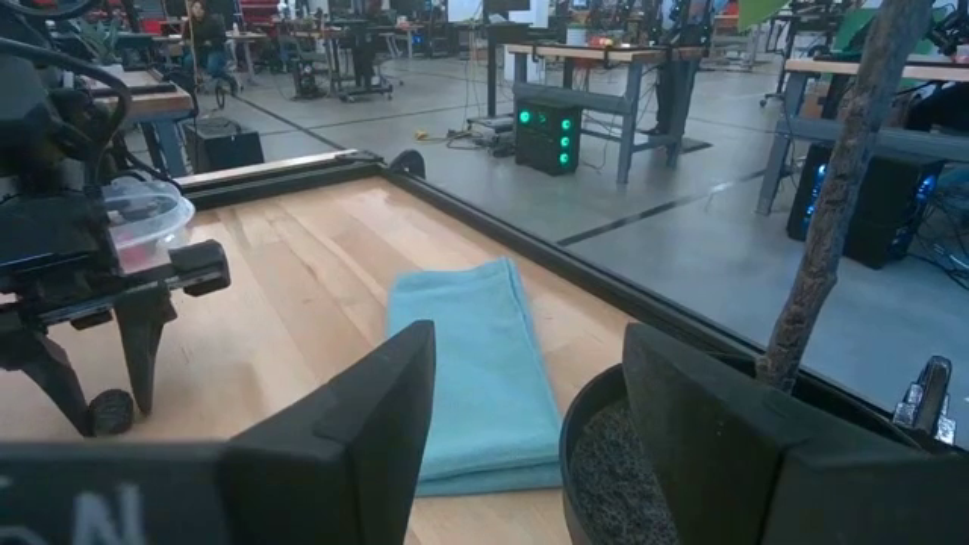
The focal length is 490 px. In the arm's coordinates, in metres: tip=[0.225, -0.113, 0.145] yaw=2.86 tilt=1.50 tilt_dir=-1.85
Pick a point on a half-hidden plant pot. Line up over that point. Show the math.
Half-hidden plant pot: at (666, 456)
Where the gripper would land: below the picture
Gap right in the picture: about 0.022 m
Gap up in the picture: about -0.026 m, after correcting for the viewing angle (in raw pixels, the point is above the landing spot)
Picture right, in the arm's axes = (cos(yaw), sin(yaw)) = (cos(2.86), sin(2.86)) = (-0.961, 0.278)
Picture up, in the arm's axes = (-sin(yaw), cos(yaw)) = (-0.278, -0.961)
Move = gap right * picture right + gap up * picture up = 0.022 * (-0.961, 0.278) + (-0.026) * (-0.278, -0.961) = (-0.014, 0.031) m
New position = tip + move = (0.225, -0.113) + (-0.014, 0.031) = (0.211, -0.082) m
Distance to move = sqrt((-0.014)^2 + 0.031^2) = 0.034 m
Already lined up (within 0.02 m)? 0.034 >= 0.02, so no
